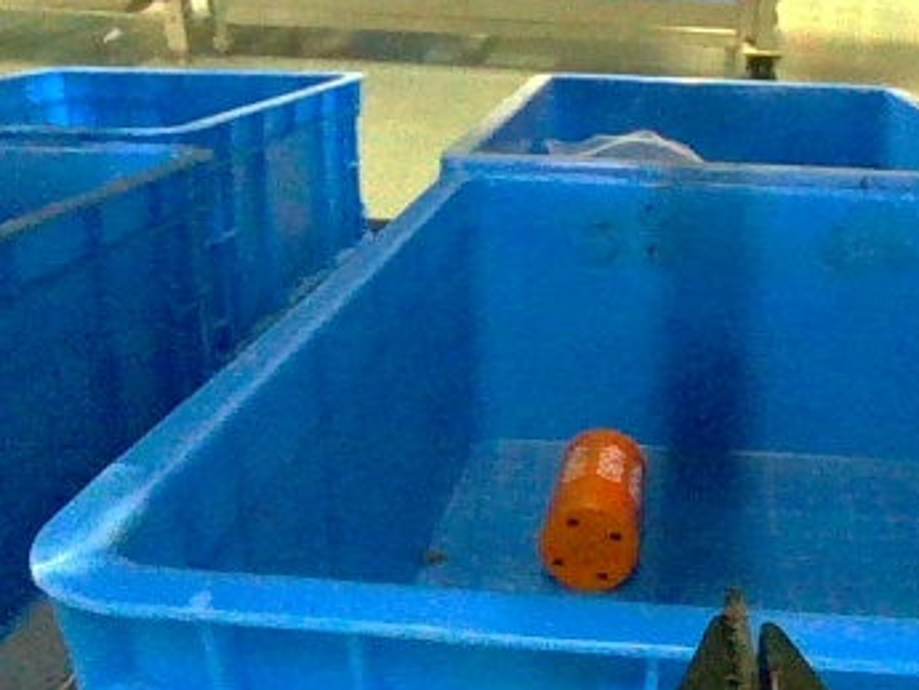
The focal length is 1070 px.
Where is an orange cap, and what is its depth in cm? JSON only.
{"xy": [598, 507], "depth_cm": 46.6}
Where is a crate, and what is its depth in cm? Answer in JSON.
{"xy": [384, 627], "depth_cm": 18.1}
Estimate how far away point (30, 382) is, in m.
0.450
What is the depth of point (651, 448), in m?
0.614
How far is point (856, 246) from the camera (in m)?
0.574
